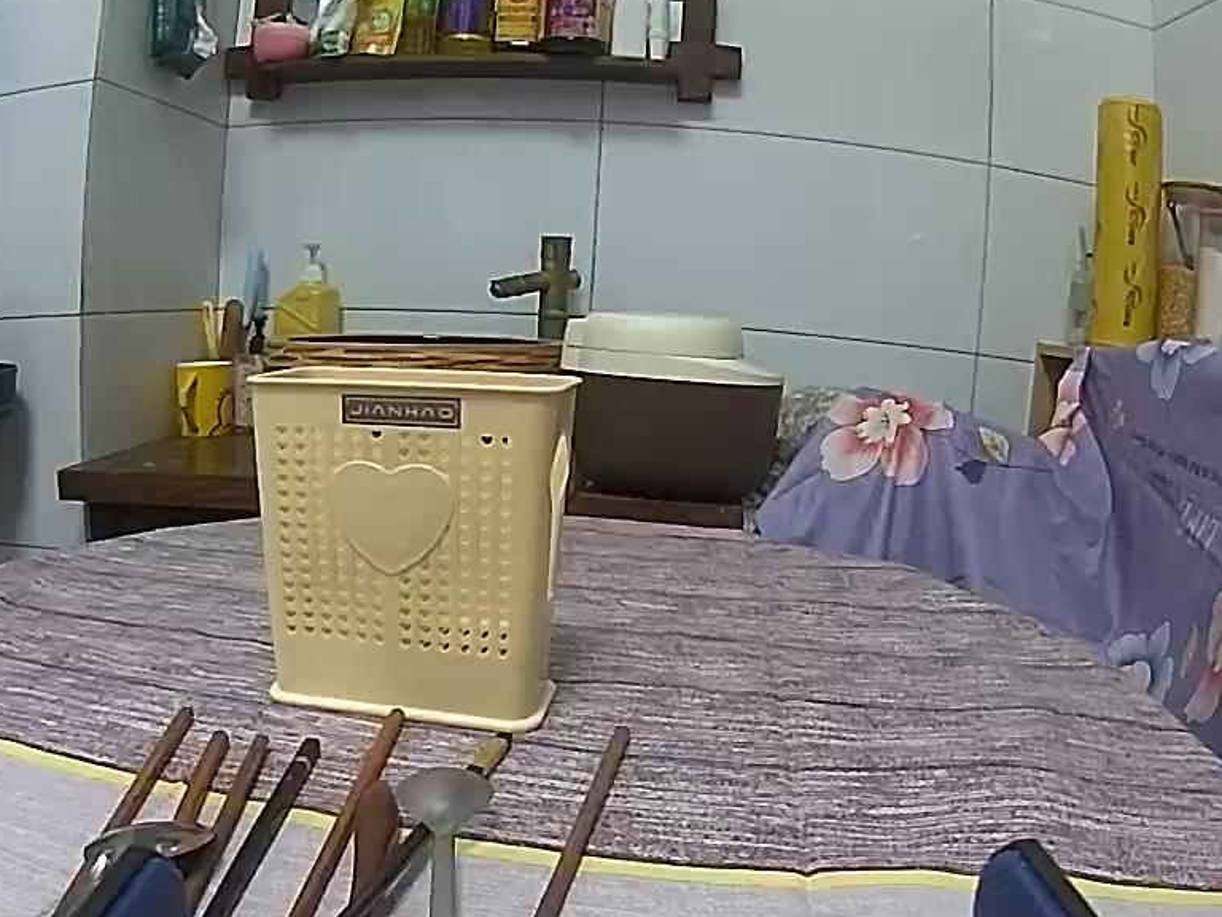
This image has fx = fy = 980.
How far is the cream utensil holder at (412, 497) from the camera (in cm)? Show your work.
True size ≈ 13.5 cm
Opposite edges: (263, 533), (554, 554)
Size in the image = √((554 - 263)² + (554 - 533)²) = 292 px
Depth = focal length × true size / size in the image = 980 × 13.5 / 292 = 45.3 cm
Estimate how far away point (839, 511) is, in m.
0.97
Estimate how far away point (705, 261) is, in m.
1.40
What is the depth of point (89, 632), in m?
0.53
